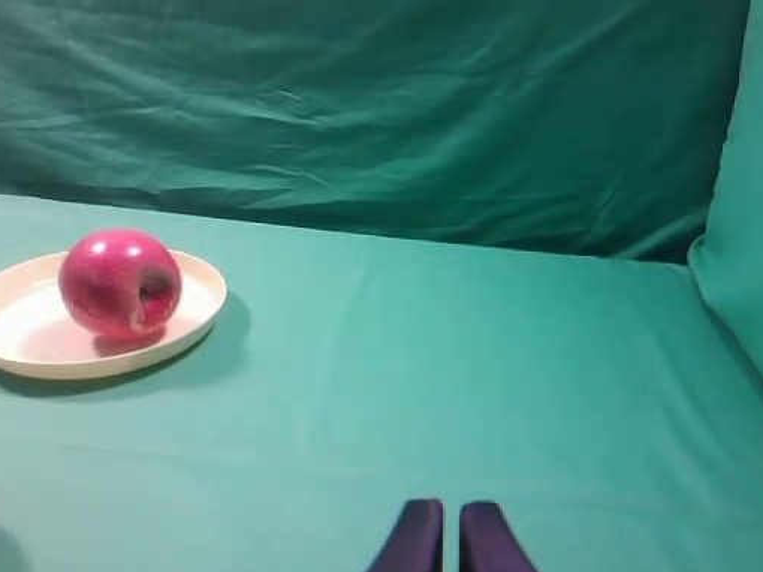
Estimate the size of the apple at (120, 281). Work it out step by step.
Real size ≈ 7.6 cm
Edge pixels: (120, 229), (120, 339)
Size in the image = 339 - 229 = 110 px
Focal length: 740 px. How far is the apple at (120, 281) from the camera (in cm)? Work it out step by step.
Distance from the camera = focal length × real size / size in the image = 740 × 7.6 / 110 = 51.1 cm
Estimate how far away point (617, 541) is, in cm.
41.8
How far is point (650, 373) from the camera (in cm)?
56.3
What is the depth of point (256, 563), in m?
0.389
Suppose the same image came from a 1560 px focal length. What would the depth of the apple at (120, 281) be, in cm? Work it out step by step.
Distance from the camera = focal length × real size / size in the image = 1560 × 7.6 / 110 = 107.8 cm
